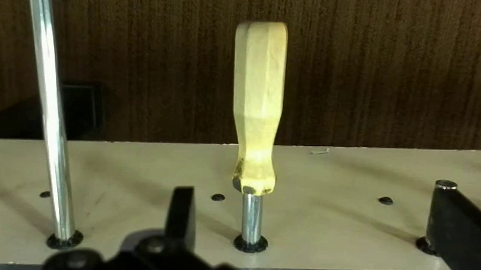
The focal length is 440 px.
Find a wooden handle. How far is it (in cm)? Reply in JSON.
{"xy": [261, 35], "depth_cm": 27.8}
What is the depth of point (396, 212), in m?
0.408
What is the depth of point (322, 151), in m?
0.564
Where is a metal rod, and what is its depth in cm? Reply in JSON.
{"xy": [250, 200], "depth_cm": 32.5}
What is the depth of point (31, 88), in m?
1.137
